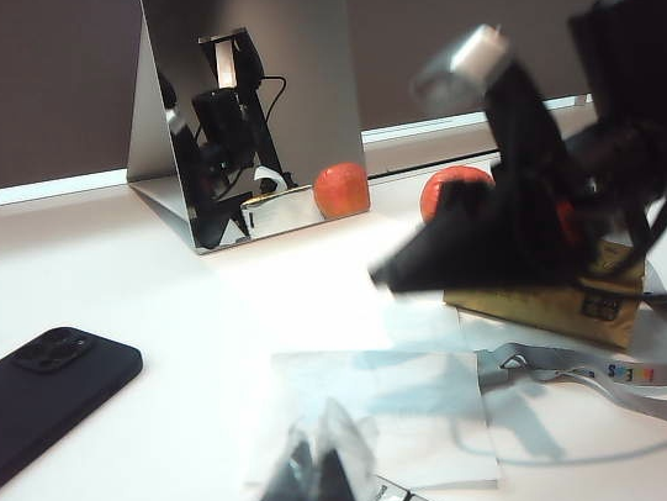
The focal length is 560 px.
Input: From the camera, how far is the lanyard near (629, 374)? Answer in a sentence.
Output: I'd estimate 0.343 metres.
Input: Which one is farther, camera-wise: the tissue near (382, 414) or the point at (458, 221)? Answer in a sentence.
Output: That's the tissue near (382, 414).
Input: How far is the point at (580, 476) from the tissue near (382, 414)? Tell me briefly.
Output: About 0.110 metres apart.
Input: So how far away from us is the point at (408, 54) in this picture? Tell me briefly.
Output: Depth: 0.808 metres.
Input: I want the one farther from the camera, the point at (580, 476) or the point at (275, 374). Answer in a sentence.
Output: The point at (275, 374) is further.
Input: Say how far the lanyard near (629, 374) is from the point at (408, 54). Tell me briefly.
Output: approx 0.594 metres
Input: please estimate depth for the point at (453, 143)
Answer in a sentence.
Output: That's 0.837 metres.
